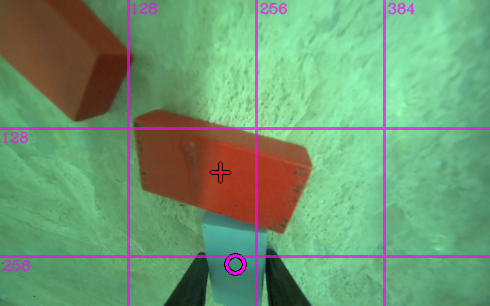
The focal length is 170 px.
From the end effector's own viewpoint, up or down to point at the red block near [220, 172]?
Up
